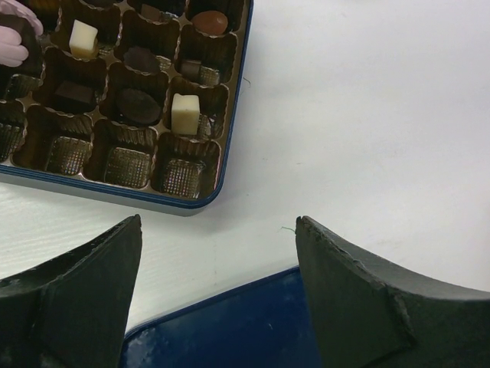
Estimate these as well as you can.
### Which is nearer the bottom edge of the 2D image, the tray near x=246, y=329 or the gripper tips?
the tray near x=246, y=329

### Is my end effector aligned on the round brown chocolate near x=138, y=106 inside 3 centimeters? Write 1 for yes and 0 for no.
0

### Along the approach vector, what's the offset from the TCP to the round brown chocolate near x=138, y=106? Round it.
approx. 0.12 meters

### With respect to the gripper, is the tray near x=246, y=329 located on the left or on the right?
right

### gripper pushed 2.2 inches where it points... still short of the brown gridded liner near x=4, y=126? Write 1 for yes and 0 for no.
1

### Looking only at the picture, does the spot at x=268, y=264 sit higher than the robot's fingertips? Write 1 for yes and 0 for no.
0

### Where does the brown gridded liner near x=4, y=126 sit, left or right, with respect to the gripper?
left

